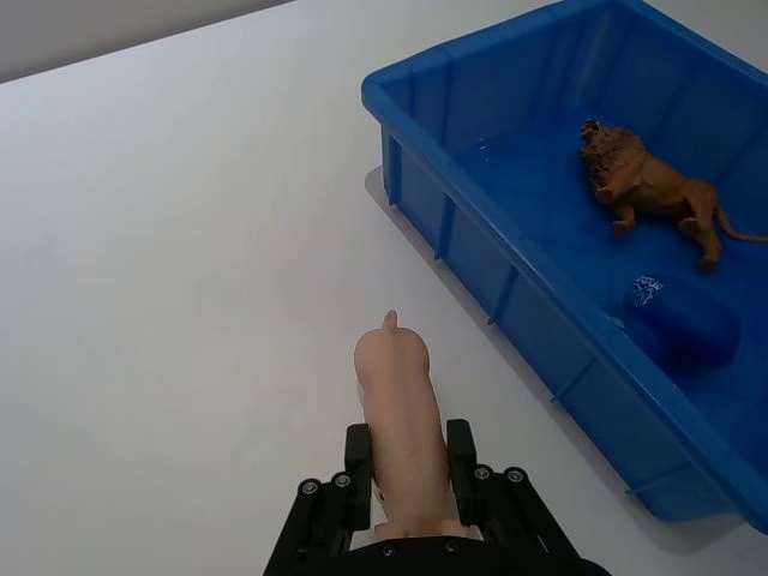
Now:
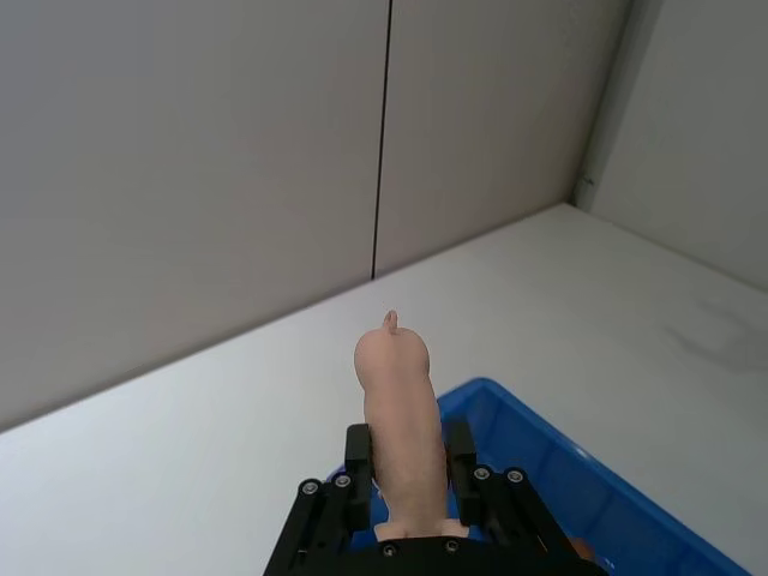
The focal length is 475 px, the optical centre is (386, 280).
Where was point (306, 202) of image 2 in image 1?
out of view
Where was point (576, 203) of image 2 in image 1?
out of view
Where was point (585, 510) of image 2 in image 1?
[728, 150]
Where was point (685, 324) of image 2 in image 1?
out of view
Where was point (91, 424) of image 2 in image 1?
[153, 56]
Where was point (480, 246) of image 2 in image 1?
out of view
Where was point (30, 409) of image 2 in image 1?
[93, 42]
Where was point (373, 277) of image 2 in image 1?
out of view
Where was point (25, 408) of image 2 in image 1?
[88, 39]
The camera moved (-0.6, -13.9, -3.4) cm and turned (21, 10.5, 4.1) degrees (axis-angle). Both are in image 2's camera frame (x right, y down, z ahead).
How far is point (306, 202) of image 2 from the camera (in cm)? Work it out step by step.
Match in image 1: out of view, so can't triangulate
Estimated depth ≈ 47.4 cm
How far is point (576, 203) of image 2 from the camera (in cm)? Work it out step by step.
Match in image 1: out of view, so can't triangulate
Estimated depth ≈ 81.6 cm
